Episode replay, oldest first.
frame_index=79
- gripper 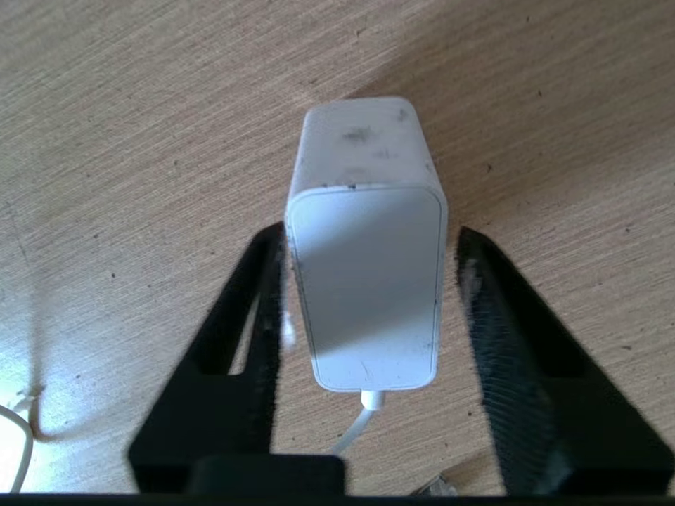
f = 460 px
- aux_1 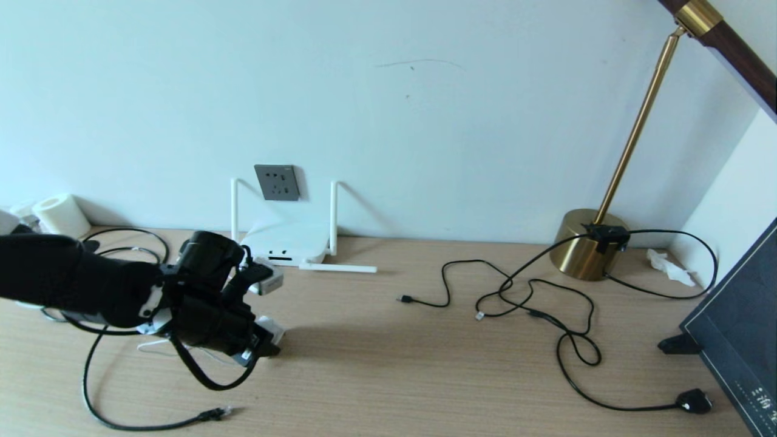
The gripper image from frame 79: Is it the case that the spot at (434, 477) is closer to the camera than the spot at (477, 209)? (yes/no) No
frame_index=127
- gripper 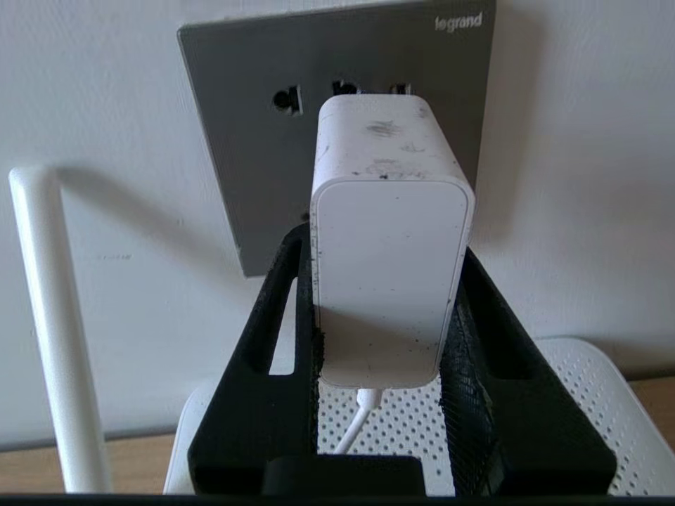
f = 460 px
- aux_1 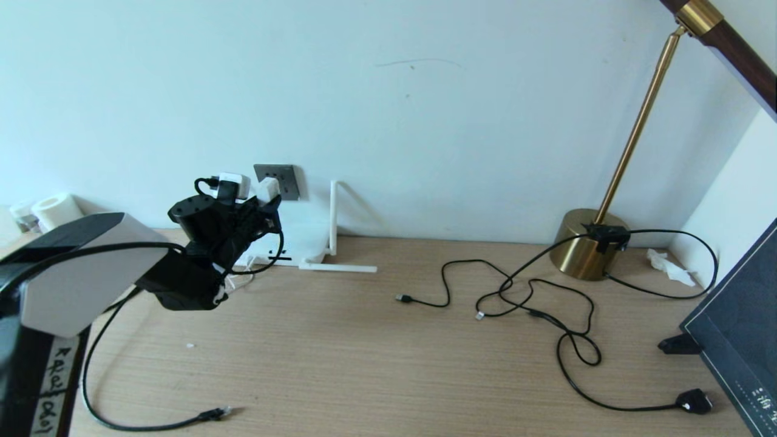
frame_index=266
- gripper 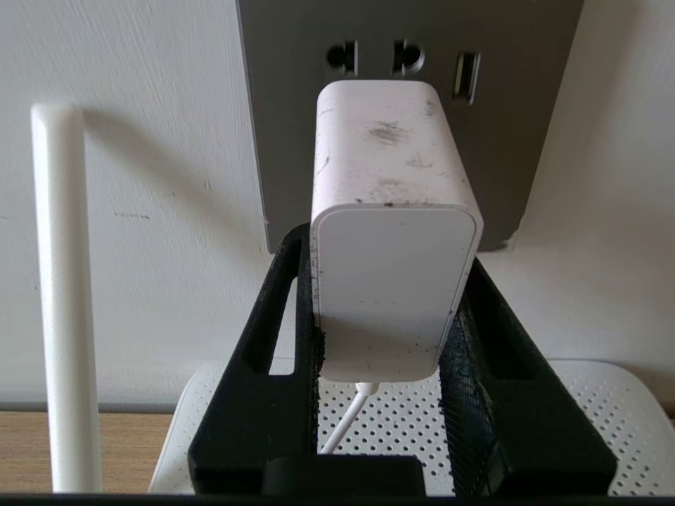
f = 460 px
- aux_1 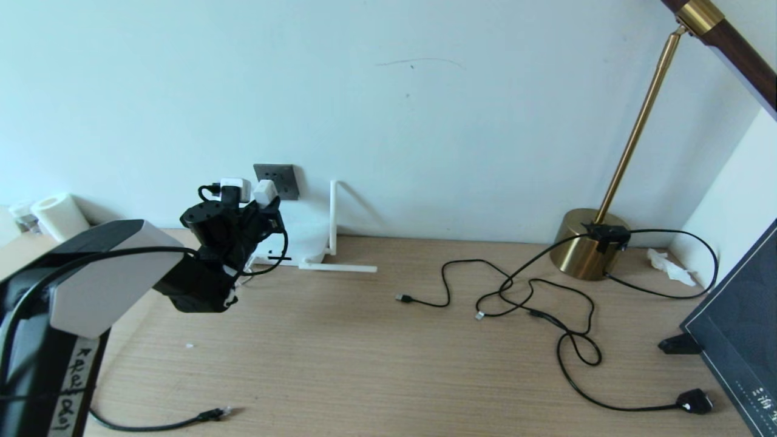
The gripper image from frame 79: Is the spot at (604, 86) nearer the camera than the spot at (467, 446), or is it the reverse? The spot at (604, 86)
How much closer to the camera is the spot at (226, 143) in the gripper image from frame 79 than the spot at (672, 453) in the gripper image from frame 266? 4.0 centimetres
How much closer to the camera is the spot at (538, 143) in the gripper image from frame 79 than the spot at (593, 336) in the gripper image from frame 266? 7.3 centimetres
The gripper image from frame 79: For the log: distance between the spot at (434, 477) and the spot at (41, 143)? Approx. 18.1 centimetres
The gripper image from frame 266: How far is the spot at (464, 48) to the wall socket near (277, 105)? Approx. 5.3 centimetres
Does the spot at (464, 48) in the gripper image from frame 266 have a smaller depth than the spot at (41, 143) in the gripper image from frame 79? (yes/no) Yes
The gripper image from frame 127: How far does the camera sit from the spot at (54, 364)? Approx. 15.2 centimetres
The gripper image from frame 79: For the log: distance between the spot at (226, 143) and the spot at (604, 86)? Approx. 10.9 centimetres
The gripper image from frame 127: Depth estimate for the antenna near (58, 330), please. Approx. 15.2 centimetres
